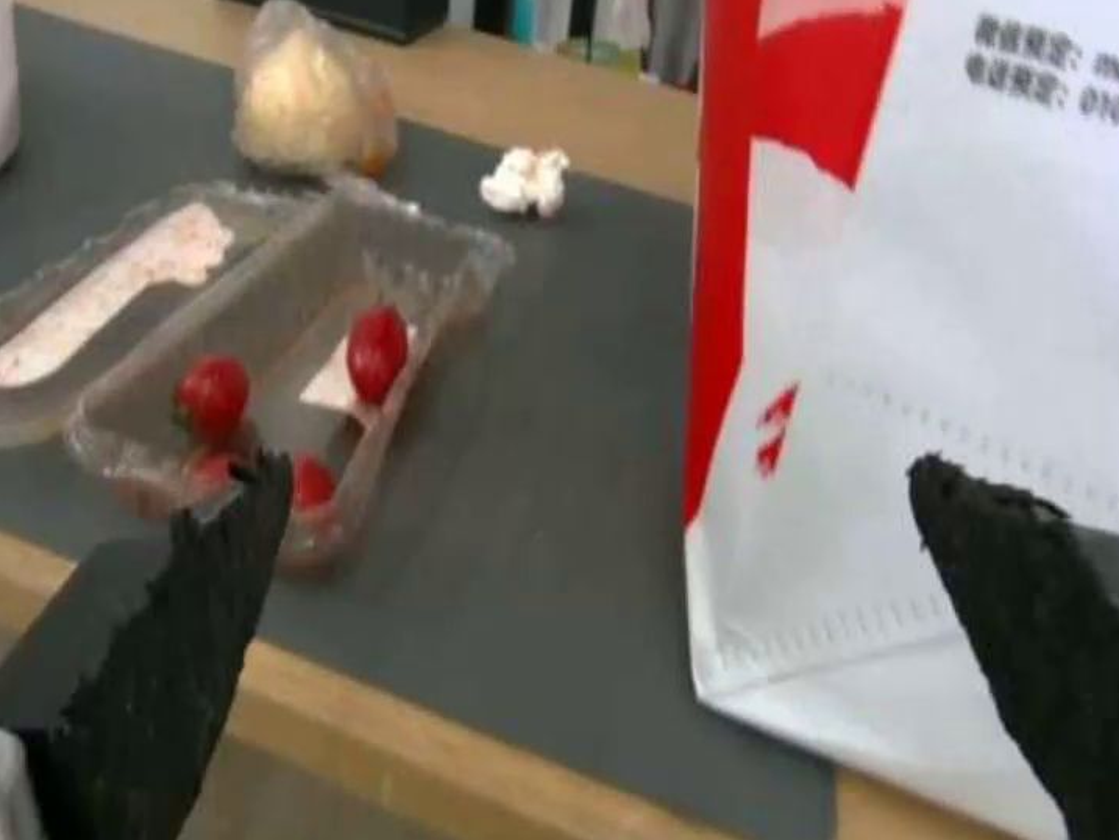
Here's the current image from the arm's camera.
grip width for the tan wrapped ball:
9 cm
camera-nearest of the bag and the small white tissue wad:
The bag
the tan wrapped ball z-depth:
45 cm
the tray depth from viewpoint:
33 cm
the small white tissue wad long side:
5 cm
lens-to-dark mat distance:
34 cm
